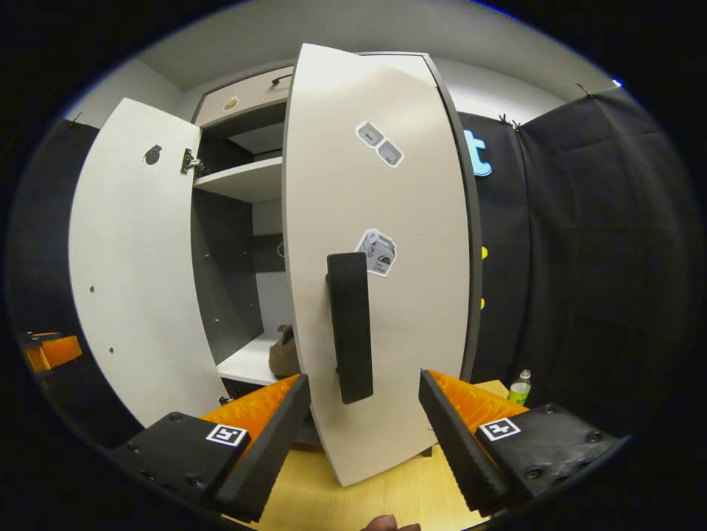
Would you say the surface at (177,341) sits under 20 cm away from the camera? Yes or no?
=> No
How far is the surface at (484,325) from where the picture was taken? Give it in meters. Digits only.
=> 0.949
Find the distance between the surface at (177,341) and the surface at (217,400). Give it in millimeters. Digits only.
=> 193
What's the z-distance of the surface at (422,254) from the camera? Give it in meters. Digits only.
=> 0.292
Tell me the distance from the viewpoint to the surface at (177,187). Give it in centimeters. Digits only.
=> 30.7
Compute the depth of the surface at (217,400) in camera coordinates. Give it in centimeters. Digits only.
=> 36.8
